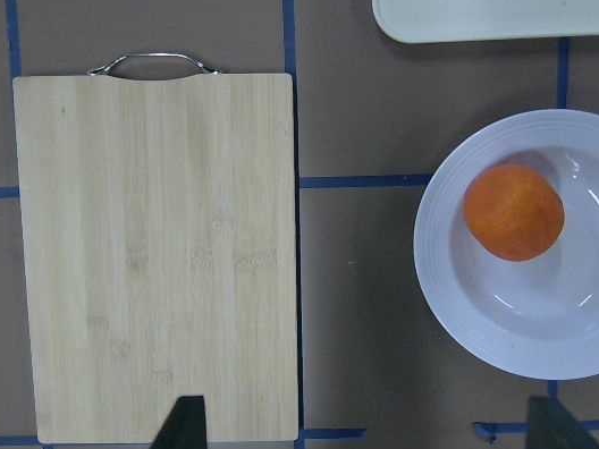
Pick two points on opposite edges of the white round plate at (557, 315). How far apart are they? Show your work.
Real span ≈ 23.6 cm
Opposite edges: (544, 110), (544, 378)
Span in the image = 378 - 110 = 268 px
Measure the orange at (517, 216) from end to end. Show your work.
Real span ≈ 8.3 cm
Opposite edges: (477, 176), (549, 247)
Span in the image = √((549 - 477)² + (247 - 176)²) = 101 px
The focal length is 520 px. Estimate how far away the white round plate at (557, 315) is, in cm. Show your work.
Distance = focal length × real span / span in the image = 520 × 23.6 / 268 = 45.8 cm
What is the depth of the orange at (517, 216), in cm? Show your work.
Distance = focal length × real span / span in the image = 520 × 8.3 / 101 = 42.7 cm
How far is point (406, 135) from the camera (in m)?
0.474
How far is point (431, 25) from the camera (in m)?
0.459
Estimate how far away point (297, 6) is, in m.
0.458
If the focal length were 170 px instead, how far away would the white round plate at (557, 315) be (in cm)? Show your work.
Distance = focal length × real span / span in the image = 170 × 23.6 / 268 = 15.0 cm
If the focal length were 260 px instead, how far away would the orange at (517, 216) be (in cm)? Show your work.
Distance = focal length × real span / span in the image = 260 × 8.3 / 101 = 21.4 cm
